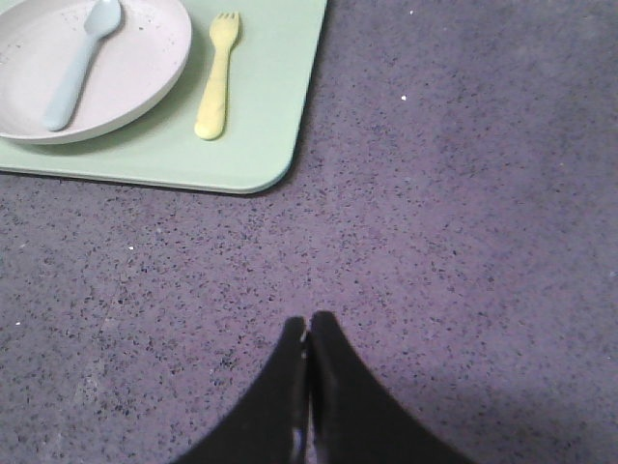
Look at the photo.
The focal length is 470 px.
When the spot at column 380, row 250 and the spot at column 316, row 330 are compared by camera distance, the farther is the spot at column 380, row 250.
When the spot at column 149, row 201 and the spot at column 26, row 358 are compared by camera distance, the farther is the spot at column 149, row 201.
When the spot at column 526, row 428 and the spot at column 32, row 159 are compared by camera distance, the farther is the spot at column 32, row 159.
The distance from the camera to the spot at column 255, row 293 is 30 cm.
